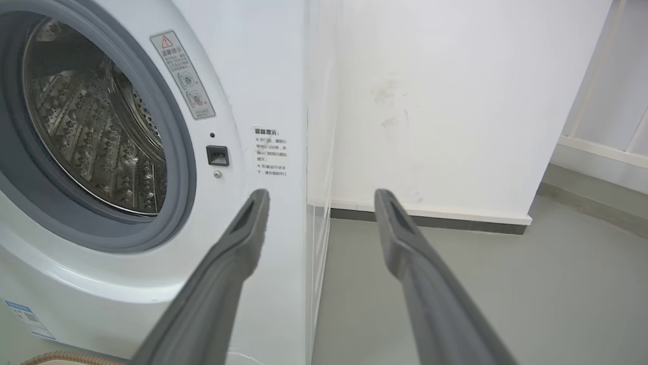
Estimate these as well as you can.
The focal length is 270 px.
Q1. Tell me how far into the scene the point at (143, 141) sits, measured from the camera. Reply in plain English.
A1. Measured from the camera, the point at (143, 141) is 68cm away.

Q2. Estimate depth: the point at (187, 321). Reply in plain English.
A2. From the lens, the point at (187, 321) is about 6cm away.

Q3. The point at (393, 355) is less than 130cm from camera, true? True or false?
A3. True.

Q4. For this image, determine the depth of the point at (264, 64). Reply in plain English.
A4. The camera sees the point at (264, 64) at a depth of 22cm.

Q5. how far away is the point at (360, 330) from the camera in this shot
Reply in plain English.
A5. The point at (360, 330) is at a depth of 63cm.

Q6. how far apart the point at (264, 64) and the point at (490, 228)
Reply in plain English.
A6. The straight-line distance between the point at (264, 64) and the point at (490, 228) is 100cm.

